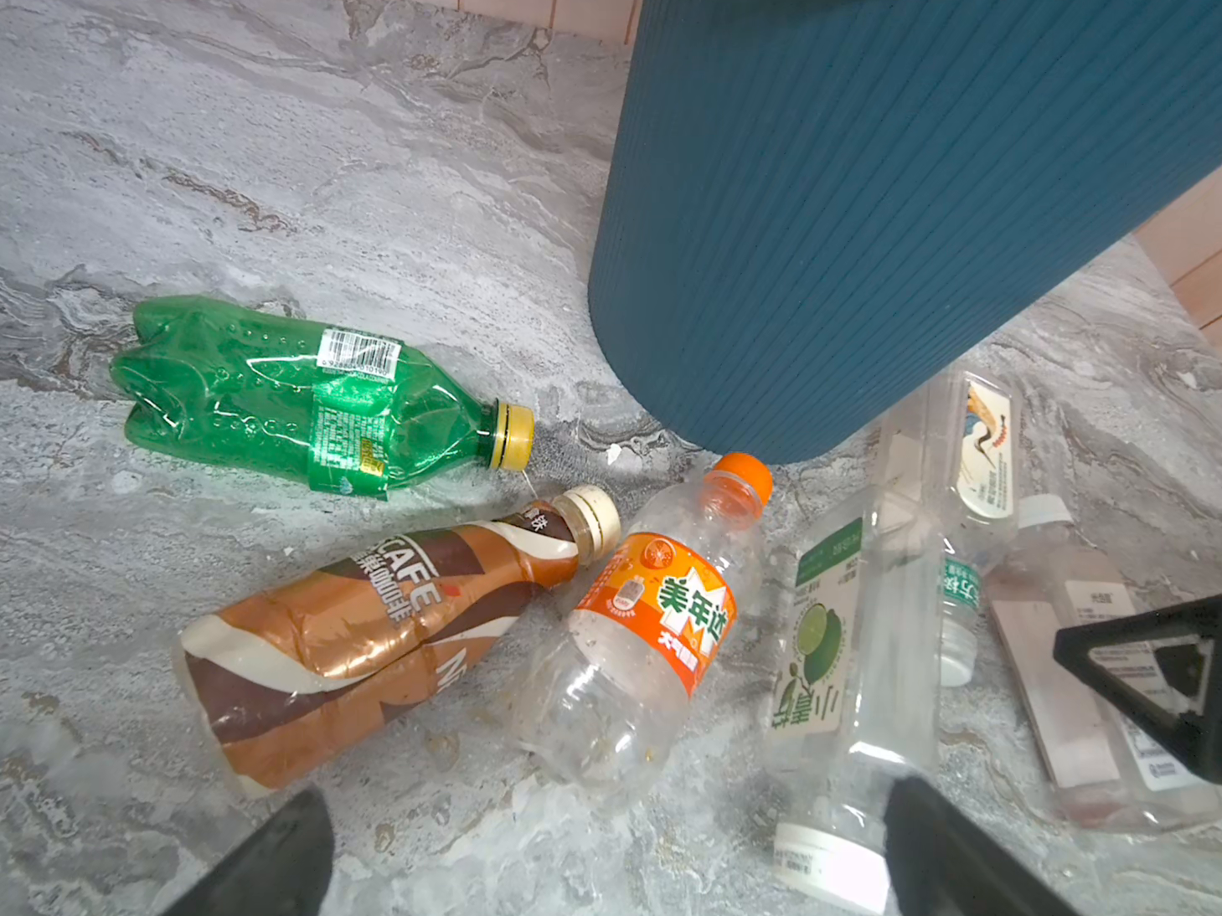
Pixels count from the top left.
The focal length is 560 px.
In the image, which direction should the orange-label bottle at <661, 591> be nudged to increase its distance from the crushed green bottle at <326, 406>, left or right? Right
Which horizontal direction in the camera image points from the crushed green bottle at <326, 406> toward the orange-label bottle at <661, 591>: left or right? Right
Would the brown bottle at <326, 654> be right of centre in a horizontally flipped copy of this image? Yes
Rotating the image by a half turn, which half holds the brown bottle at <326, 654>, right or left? Right
